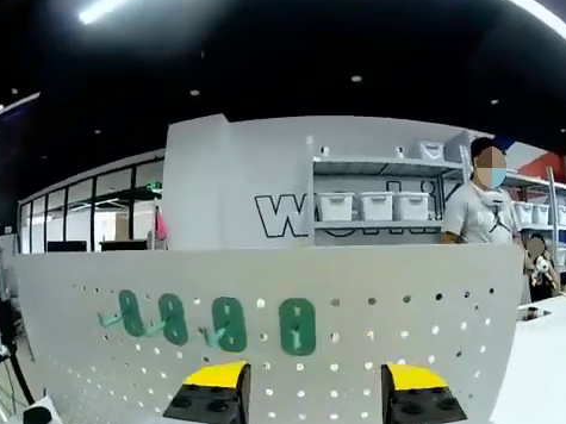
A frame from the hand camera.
<question>Give the depth of the person at (487,211) relative to the camera. (Unit: meters) Roughly is fine.</question>
<answer>1.08 meters</answer>
<question>Work out how far the spot at pixel (350,284) is from the camera's viewpoint. (Unit: meters) Roughly is fine.</question>
<answer>0.16 meters</answer>
<question>Distance of the spot at pixel (501,238) from the lens? (Unit: meters) Roughly is fine.</question>
<answer>1.01 meters</answer>
<question>Find the difference in distance from the camera, the spot at pixel (416,182) versus the pegboard at (392,336). (Unit: meters) Roughly is fine.</question>
<answer>2.41 meters</answer>
<question>Along the viewing direction, how far away is the spot at pixel (287,385)? (Unit: meters) Roughly is fine.</question>
<answer>0.16 meters</answer>
